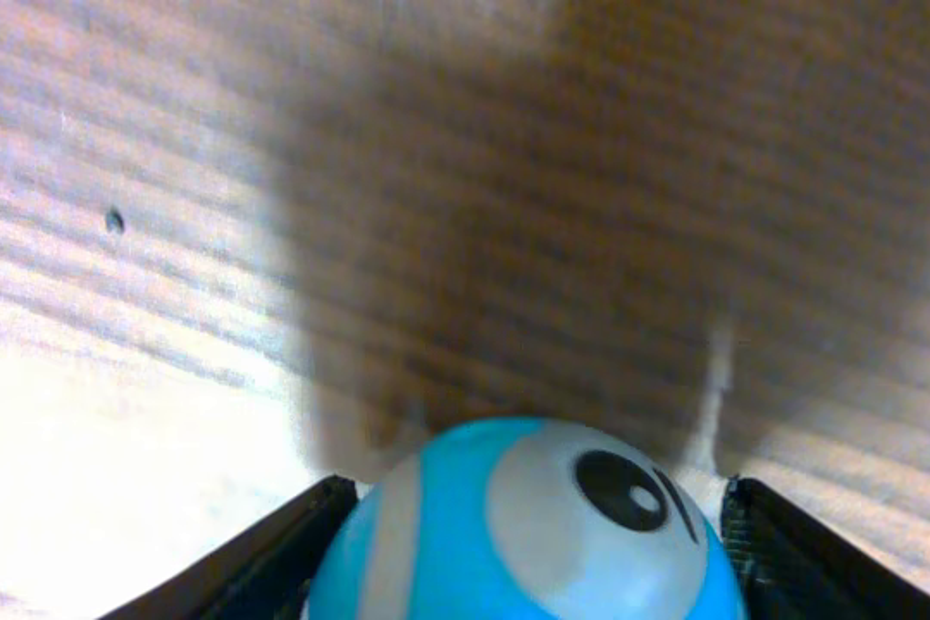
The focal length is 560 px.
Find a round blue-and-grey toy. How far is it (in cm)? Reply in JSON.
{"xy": [527, 522], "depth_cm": 6.6}
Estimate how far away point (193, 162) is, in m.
0.082
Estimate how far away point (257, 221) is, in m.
0.086
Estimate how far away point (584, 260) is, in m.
0.088
